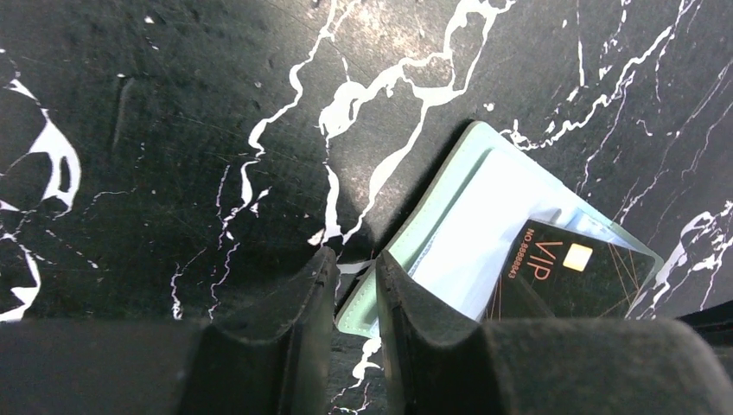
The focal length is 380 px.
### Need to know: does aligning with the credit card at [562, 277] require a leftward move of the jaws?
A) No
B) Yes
A

